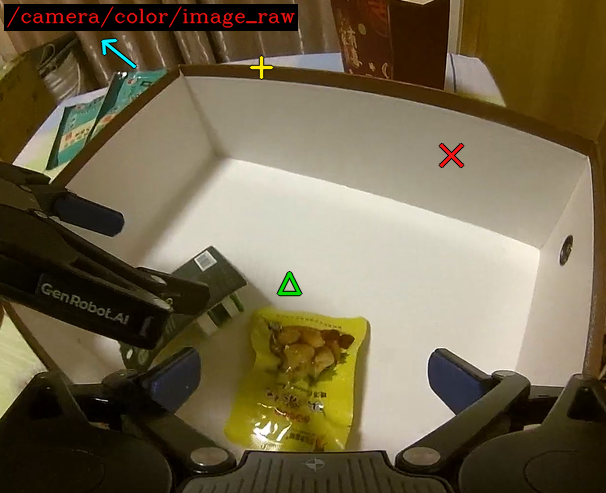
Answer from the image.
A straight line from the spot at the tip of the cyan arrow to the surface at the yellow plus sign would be 142.7 centimeters long.
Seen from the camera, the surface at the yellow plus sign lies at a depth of 25.6 centimeters.
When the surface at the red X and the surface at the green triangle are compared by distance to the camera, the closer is the surface at the red X.
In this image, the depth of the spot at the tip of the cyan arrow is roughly 117.7 centimeters.
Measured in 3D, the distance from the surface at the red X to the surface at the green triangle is 15.2 centimeters.
